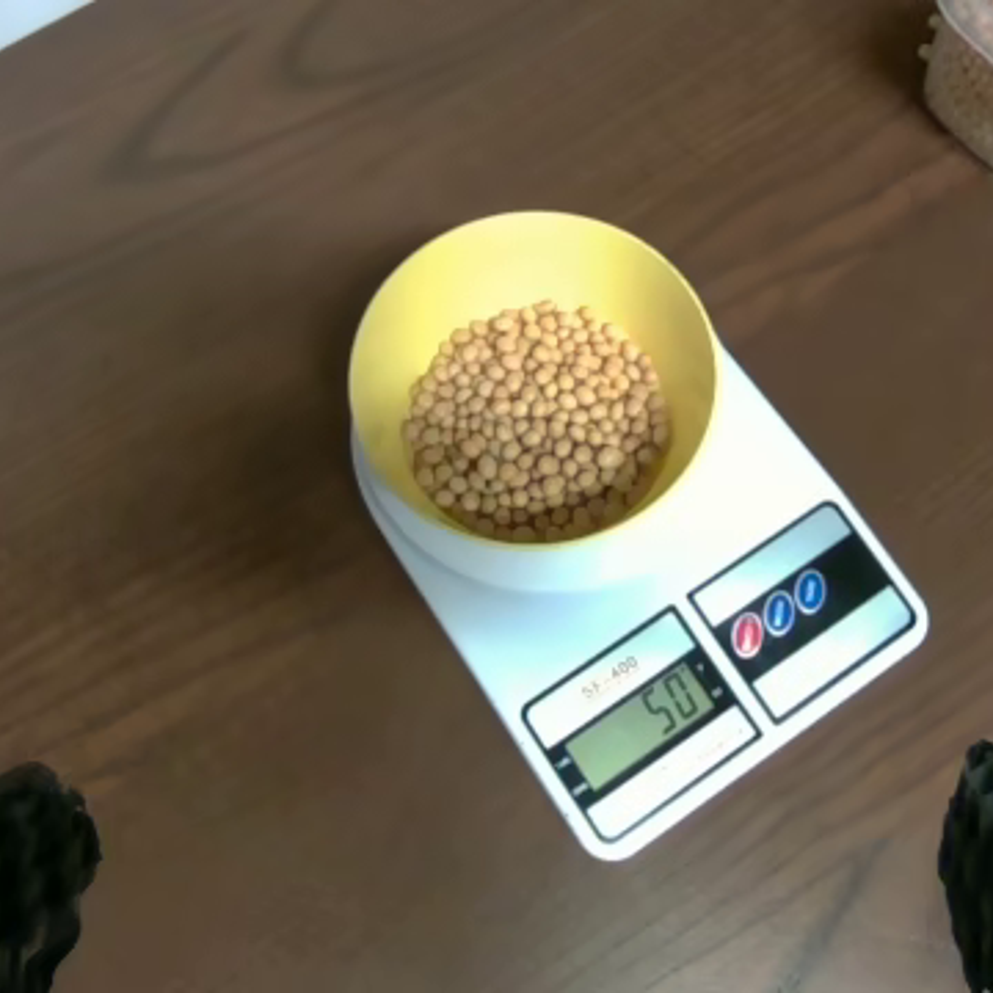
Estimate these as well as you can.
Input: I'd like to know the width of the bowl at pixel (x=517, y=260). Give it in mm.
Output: around 118 mm
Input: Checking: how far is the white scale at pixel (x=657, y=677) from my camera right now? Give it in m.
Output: around 0.320 m
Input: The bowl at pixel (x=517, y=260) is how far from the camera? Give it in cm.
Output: around 32.3 cm
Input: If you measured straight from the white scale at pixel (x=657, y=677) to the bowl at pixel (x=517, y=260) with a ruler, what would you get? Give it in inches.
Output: around 6.2 in
